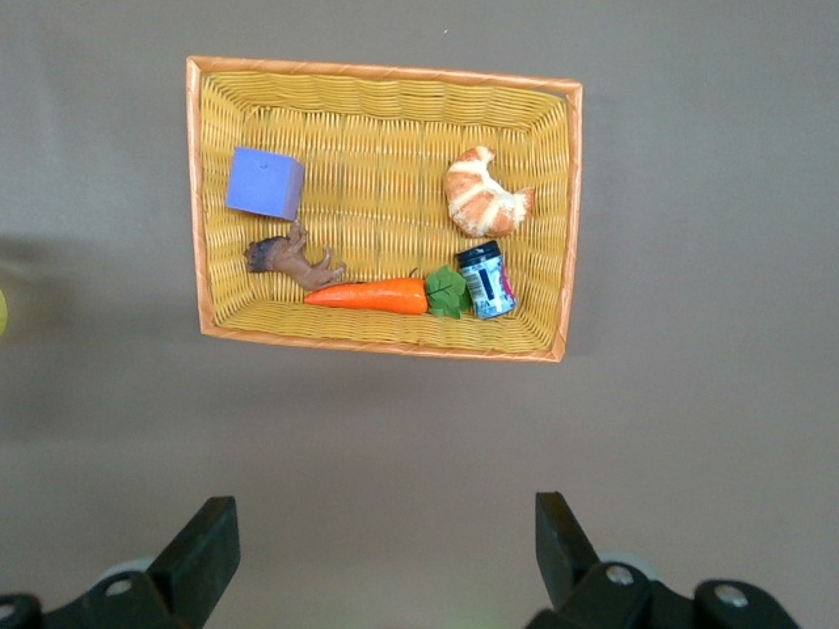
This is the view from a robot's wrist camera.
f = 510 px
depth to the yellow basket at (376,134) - 56.3 cm
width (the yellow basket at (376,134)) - 39.3 cm
